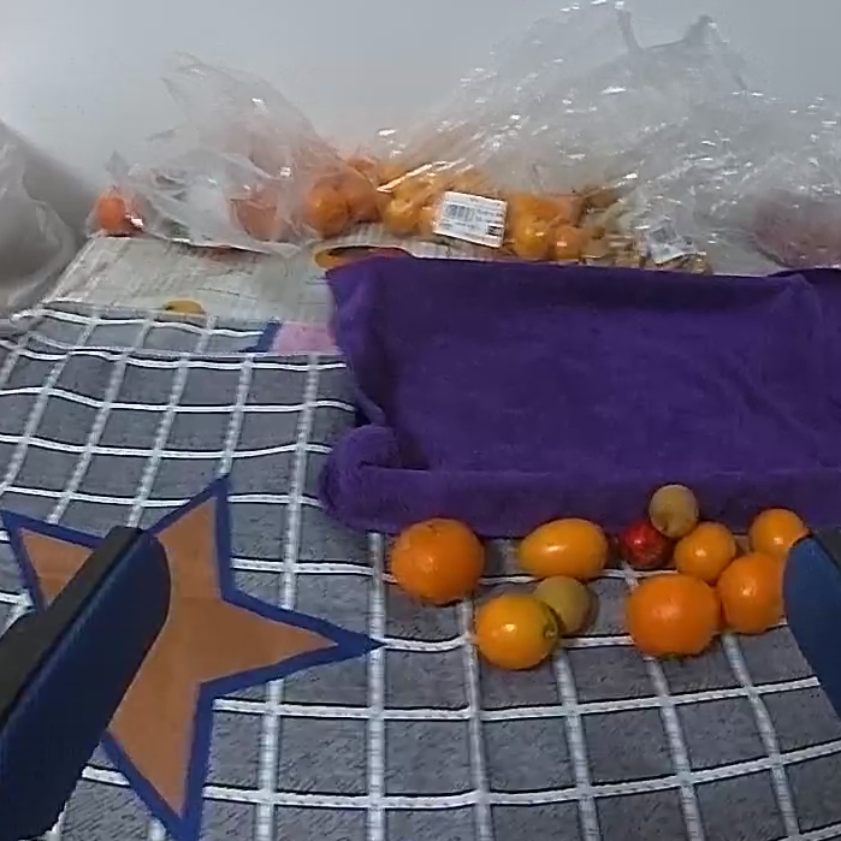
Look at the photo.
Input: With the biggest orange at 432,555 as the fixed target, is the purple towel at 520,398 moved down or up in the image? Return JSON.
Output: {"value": "down"}
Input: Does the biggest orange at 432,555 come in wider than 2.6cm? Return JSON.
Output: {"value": true}
